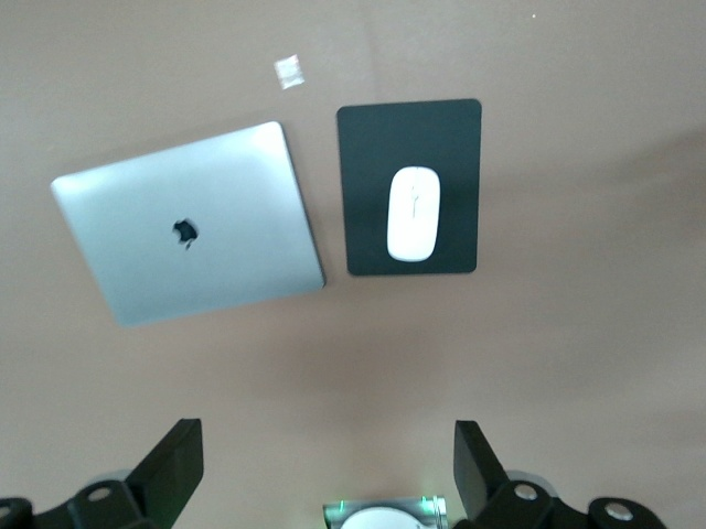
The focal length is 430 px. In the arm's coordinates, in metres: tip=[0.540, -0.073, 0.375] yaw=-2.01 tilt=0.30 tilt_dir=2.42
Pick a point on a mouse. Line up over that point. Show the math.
Mouse: at (414, 213)
Spot straight below the gripper: (374, 204)
Gap right in the picture ≈ 0.048 m
Gap up in the picture ≈ -0.008 m
Picture right, in the arm's axes = (cos(yaw), sin(yaw)) = (cos(-2.01), sin(-2.01)) = (-0.425, -0.905)
Picture up, in the arm's axes = (-sin(yaw), cos(yaw)) = (0.905, -0.425)
Move = gap right × picture right + gap up × picture up = 0.048 × (-0.425, -0.905) + (-0.008) × (0.905, -0.425) = (-0.028, -0.040) m
New position = tip + move = (0.540, -0.073) + (-0.028, -0.040) = (0.512, -0.113) m
Length of the move = √((-0.028)² + (-0.040)²) = 0.049 m
Lined up before moving (within 0.02 m)? 0.049 ≥ 0.02, so no
